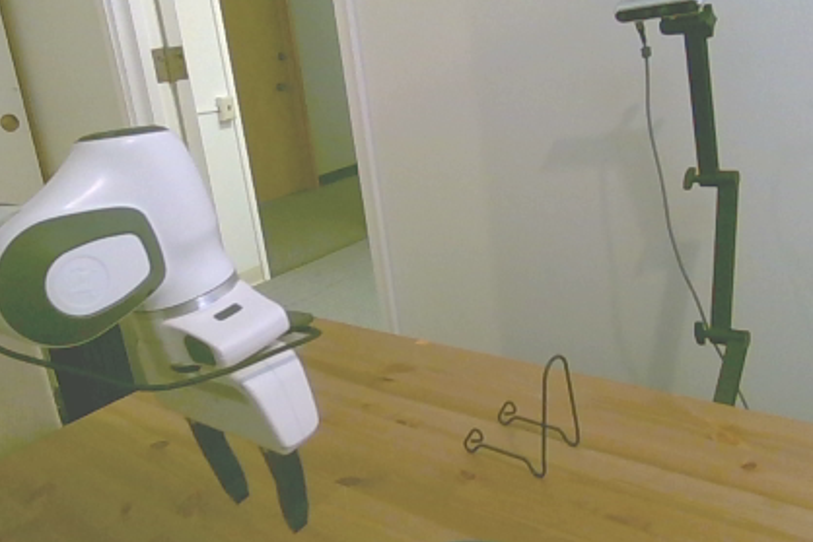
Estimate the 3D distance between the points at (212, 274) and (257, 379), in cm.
8.8
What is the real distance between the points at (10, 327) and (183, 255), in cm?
12.1
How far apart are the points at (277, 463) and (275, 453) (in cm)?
1.2
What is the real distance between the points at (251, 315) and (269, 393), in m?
0.059
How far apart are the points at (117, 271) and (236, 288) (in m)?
0.106
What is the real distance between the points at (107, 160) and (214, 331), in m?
0.141
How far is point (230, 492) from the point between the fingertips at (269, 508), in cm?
4.3
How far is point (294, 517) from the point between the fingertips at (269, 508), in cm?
5.1
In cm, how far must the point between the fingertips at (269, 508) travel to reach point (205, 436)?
8.4
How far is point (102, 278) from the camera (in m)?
0.499
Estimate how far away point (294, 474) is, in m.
0.616
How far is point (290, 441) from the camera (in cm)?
55.9
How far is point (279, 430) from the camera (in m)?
0.552
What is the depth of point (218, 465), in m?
0.676
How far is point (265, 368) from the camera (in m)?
0.552
